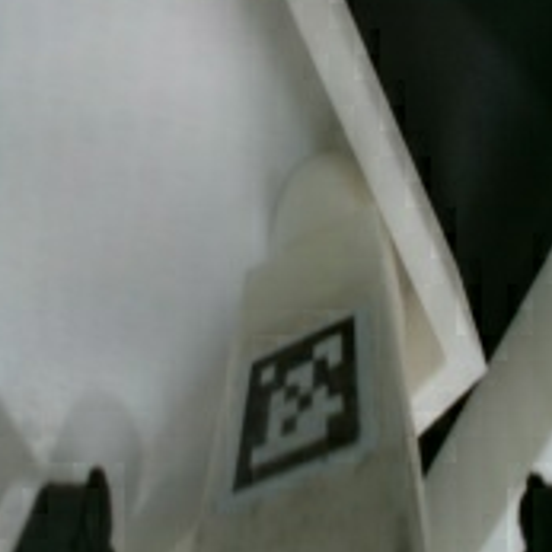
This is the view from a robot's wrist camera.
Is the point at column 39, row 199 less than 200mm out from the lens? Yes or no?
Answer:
Yes.
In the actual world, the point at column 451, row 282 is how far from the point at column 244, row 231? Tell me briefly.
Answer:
Roughly 56mm.
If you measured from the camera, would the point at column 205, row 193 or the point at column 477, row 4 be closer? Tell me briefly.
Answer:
The point at column 477, row 4, I think.
